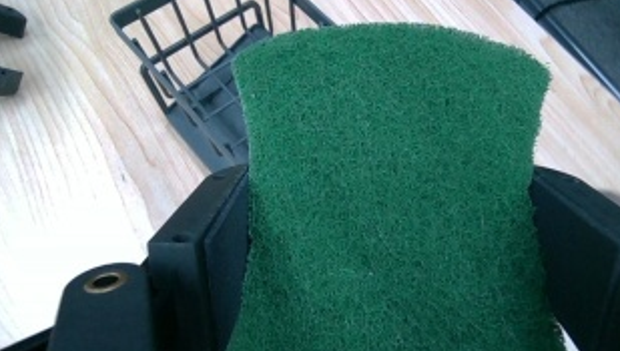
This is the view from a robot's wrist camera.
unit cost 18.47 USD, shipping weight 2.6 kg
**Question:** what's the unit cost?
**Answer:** The unit cost is 18.47 USD.

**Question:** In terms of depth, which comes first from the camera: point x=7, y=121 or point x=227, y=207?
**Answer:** Point x=227, y=207

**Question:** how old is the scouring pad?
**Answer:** can't tell from the photo

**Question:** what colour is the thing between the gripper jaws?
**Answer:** green

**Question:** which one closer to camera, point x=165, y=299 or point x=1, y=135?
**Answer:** Point x=165, y=299

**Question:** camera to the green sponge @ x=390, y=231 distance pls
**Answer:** 81 mm

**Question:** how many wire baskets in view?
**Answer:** one

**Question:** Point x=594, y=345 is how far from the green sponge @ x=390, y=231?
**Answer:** 39 mm

